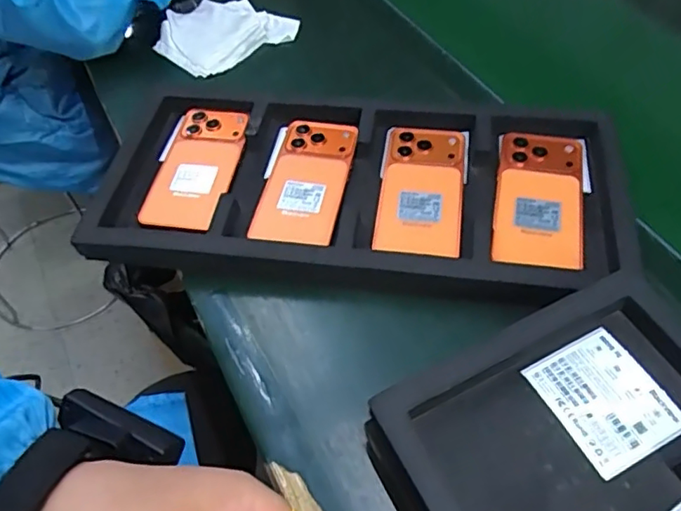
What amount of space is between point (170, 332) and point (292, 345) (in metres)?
0.352

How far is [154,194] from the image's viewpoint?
0.545 meters

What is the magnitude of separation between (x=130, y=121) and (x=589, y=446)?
557 mm

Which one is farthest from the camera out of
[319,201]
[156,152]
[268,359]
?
[156,152]

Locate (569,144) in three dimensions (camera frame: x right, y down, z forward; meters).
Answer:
(0.225, -0.109, 0.546)

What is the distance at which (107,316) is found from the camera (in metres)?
1.350

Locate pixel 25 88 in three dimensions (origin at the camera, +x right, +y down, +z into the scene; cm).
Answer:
(-50.2, -26.7, 88.4)

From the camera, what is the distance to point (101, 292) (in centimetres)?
131.9

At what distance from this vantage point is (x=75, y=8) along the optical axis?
0.654m

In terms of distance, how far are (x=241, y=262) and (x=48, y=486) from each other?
26.0cm

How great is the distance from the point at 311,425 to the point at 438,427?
0.333ft

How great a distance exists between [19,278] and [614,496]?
4.866 feet

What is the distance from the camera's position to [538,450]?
0.357m

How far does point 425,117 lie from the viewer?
1.908 feet

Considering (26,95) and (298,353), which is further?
(26,95)

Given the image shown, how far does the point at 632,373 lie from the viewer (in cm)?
38.2

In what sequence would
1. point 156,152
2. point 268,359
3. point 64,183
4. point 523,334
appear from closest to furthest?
point 523,334, point 268,359, point 156,152, point 64,183

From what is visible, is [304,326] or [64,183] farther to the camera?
[64,183]

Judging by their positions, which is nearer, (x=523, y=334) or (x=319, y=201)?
(x=523, y=334)

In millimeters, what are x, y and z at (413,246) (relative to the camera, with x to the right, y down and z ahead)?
(63, -8, 480)

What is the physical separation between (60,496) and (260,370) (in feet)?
0.691

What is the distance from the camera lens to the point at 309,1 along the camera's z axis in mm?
755

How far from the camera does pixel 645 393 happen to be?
0.373 m
